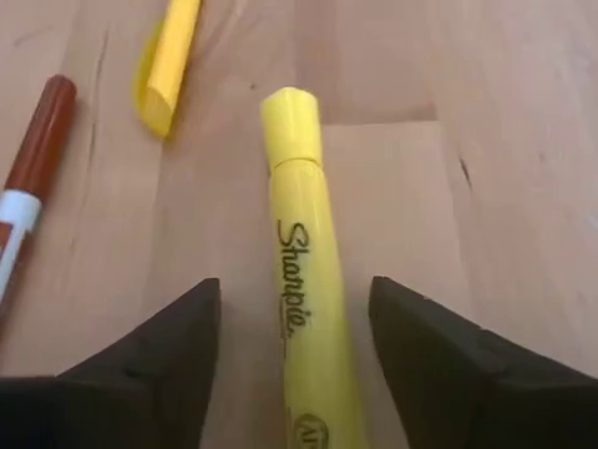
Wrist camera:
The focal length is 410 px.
Which is nearer the gripper, the yellow highlighter at <300, 261> or the thin yellow marker at <168, 62>? Answer in JSON.
Answer:
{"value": "yellow highlighter"}
Ignoring left-right and up-down, how far ahead of the fingers along the gripper's pointing direction is the red-capped marker at <8, 231> in metres? Answer in JSON.
Answer:
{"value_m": 0.015}
Does the red-capped marker at <8, 231> appear on the right-hand side relative to the gripper? Answer in JSON.
Answer:
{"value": false}
